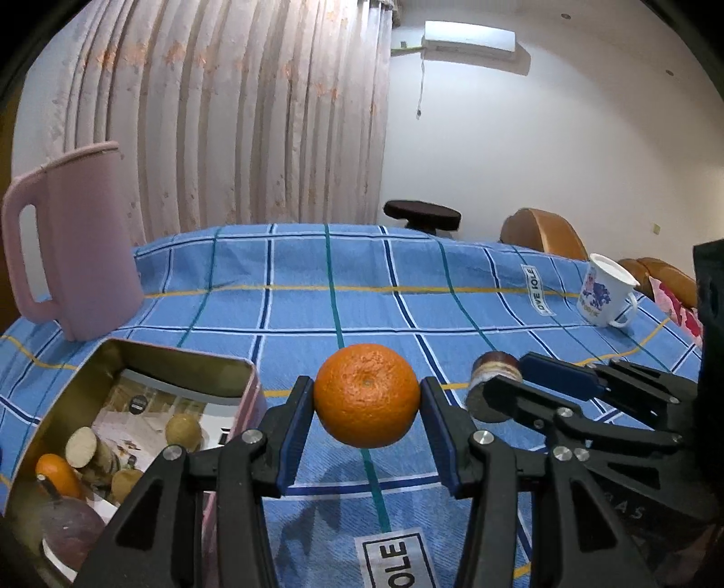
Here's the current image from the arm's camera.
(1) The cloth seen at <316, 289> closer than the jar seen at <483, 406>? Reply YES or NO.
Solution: NO
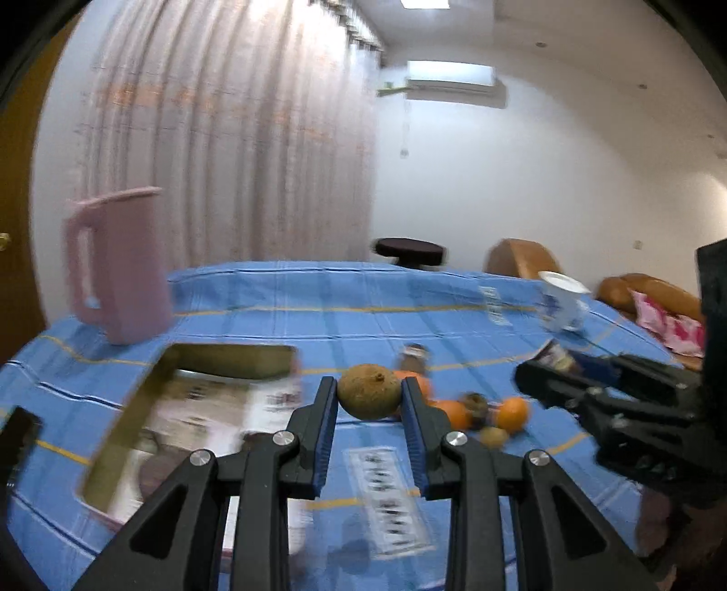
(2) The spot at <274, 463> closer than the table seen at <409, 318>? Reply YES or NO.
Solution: YES
